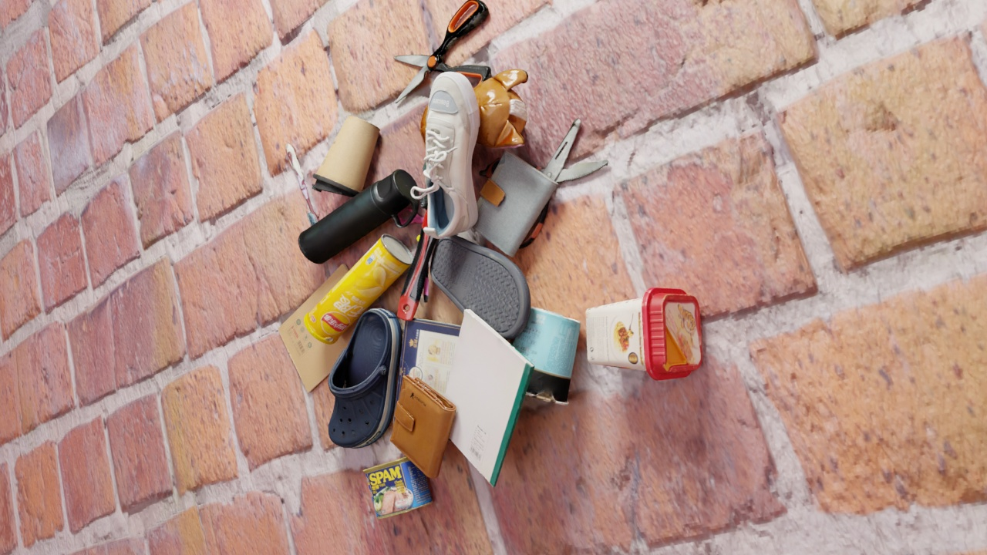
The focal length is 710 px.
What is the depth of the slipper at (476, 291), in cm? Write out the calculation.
Opposite edges: (434, 252), (530, 312)
Physical span across the line of sight: about 17.2 cm
Apparent span = sqrt((530 - 434)^2 + (312 - 252)^2) = 113 px
Distance from the camera = focal length * physical span / apparent span = 710 * 17.2 / 113 = 108.1 cm
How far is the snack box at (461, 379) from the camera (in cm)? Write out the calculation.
Opposite edges: (466, 309), (465, 446)
Physical span across the line of sight: about 21.6 cm
Apparent span = sqrt((466 - 465)^2 + (446 - 309)^2) = 137 px
Distance from the camera = focal length * physical span / apparent span = 710 * 21.6 / 137 = 111.9 cm
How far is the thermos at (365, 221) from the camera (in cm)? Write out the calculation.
Opposite edges: (302, 253), (416, 184)
Physical span across the line of sight: about 23.0 cm
Apparent span = sqrt((416 - 302)^2 + (253 - 184)^2) = 133 px
Distance from the camera = focal length * physical span / apparent span = 710 * 23.0 / 133 = 122.8 cm
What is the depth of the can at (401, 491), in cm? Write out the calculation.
Opposite edges: (371, 497), (428, 479)
Physical span across the line of sight: about 9.7 cm
Apparent span = sqrt((428 - 371)^2 + (497 - 479)^2) = 60 px
Distance from the camera = focal length * physical span / apparent span = 710 * 9.7 / 60 = 114.8 cm
